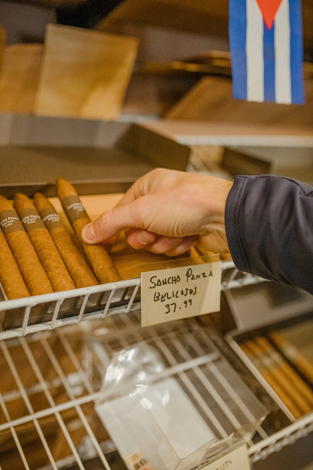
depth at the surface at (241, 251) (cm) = 36
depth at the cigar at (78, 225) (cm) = 39
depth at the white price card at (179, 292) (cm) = 38
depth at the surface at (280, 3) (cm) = 45
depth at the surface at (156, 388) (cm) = 46
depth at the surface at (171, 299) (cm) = 38
